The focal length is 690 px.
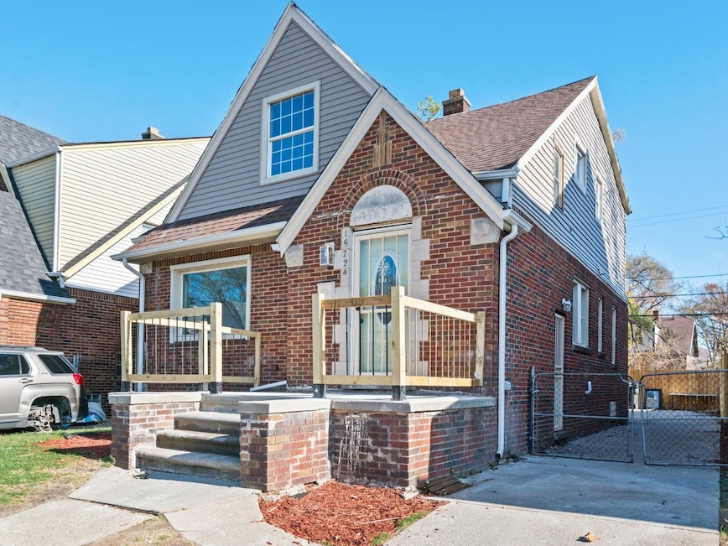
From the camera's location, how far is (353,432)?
6.94 meters

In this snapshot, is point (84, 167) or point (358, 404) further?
point (84, 167)

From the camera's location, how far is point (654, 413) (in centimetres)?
1961

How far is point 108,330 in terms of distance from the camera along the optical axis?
660 inches

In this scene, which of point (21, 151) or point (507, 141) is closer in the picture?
point (507, 141)

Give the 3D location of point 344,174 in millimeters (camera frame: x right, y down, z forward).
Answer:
(-281, -1401, 9812)

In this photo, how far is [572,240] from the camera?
478 inches

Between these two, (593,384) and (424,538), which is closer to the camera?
(424,538)

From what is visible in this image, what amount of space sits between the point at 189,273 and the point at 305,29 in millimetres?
4913

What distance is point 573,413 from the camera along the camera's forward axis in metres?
12.1

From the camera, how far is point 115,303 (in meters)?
17.0

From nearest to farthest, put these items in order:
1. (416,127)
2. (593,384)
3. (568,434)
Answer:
(416,127)
(568,434)
(593,384)

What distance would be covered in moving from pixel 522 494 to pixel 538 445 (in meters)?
3.23

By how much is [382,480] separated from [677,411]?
54.5 ft

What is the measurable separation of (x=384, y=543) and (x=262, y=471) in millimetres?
1587

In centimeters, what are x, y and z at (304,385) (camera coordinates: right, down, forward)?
(-86, 163, 994)

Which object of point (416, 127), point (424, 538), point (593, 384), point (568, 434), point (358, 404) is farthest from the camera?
point (593, 384)

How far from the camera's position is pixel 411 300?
699 centimetres

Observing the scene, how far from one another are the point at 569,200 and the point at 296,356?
19.0ft

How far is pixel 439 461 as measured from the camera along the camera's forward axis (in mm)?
7093

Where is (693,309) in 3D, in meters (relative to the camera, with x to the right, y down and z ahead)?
(21.30, 2.39, 44.55)

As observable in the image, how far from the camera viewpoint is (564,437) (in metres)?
11.1

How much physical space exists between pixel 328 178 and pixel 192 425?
3.92m
